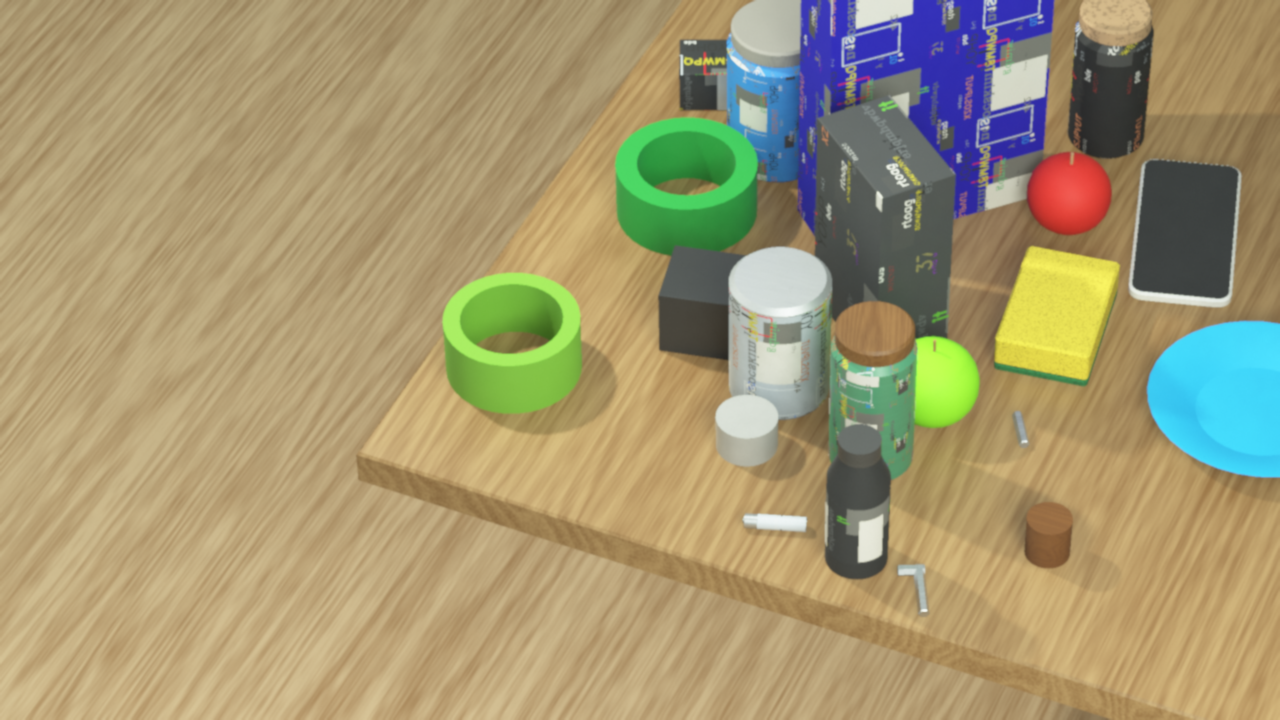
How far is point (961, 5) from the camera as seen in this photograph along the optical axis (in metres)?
2.856

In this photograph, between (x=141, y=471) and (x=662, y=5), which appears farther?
(x=662, y=5)

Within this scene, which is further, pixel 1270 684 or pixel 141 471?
pixel 141 471

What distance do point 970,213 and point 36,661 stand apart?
3.947 feet

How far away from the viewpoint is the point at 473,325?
2.892 meters

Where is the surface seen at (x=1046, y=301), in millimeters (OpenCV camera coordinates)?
(301, -43, 2884)

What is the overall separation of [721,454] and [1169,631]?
353 mm

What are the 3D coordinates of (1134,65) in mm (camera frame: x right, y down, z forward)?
(378, -225, 2982)

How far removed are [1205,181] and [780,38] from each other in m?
0.352

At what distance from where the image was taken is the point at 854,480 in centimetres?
266.5

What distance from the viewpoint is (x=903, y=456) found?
2.779 metres

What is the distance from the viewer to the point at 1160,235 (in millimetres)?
2971

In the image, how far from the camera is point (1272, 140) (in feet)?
10.050

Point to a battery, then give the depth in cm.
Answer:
(775, 522), 275.3 cm

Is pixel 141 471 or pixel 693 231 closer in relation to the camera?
pixel 693 231

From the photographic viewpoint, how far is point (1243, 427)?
9.261 ft

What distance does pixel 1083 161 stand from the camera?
2958 mm

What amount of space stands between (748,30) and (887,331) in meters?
0.352
